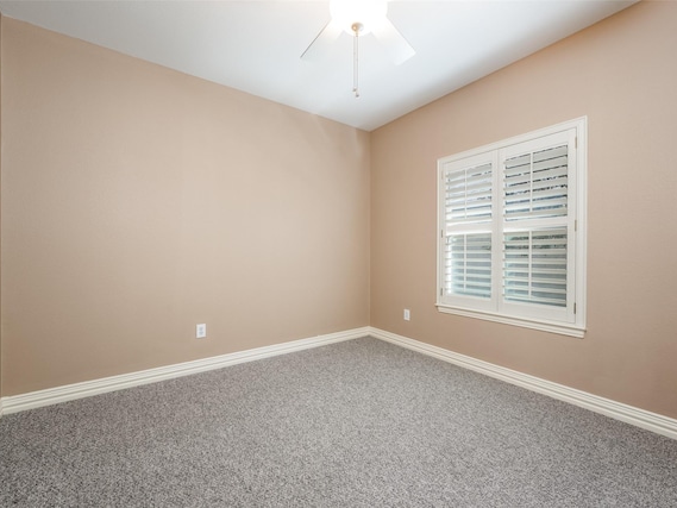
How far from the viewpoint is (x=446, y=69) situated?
2.53 metres

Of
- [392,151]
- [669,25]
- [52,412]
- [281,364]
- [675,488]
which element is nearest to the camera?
[675,488]

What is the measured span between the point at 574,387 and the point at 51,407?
3.46m

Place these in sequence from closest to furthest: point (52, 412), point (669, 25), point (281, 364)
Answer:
point (669, 25) → point (52, 412) → point (281, 364)

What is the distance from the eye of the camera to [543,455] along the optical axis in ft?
5.13

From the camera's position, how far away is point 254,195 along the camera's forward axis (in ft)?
9.91

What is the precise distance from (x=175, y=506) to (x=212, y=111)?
2762 mm

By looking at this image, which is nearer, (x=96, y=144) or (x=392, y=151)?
(x=96, y=144)

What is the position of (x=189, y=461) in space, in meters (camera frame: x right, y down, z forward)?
(-0.72, 1.00, 1.55)

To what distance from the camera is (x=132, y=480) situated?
1.43 m

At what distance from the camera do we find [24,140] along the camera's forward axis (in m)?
2.10

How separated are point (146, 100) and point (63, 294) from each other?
1554mm

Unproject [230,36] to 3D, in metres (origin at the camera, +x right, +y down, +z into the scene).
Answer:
(-0.74, -1.50, 2.21)

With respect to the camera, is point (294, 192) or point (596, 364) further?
point (294, 192)

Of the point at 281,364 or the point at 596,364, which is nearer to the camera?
the point at 596,364

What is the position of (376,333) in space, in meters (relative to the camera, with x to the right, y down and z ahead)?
(0.46, 0.95, 3.74)

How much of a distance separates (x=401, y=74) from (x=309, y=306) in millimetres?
2343

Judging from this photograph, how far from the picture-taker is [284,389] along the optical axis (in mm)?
2359

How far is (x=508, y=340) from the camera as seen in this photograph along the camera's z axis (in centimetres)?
248

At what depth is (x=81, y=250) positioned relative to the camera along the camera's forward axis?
2.26 metres

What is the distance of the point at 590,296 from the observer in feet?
6.66

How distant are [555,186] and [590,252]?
1.69 ft

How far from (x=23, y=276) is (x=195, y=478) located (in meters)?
1.76
